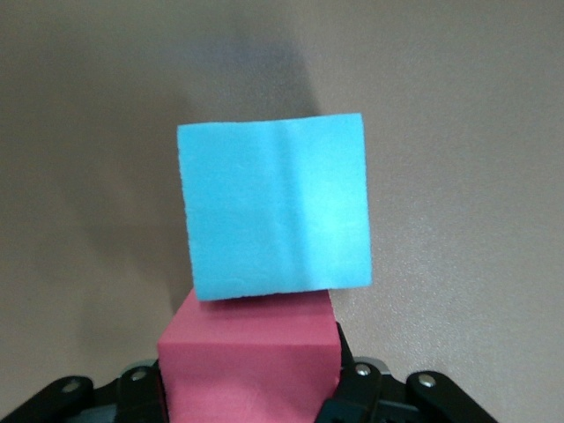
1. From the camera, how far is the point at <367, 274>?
It's roughly 0.114 metres from the lens.
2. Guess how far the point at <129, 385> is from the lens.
About 0.106 metres.
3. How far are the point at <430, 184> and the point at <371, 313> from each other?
It's about 0.073 metres.
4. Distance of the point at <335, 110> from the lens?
It's 0.169 metres away.
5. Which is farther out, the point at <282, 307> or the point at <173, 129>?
The point at <173, 129>, by depth.
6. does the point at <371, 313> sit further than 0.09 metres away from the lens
Yes.
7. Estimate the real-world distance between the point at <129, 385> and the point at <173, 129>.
My estimate is 0.120 metres.
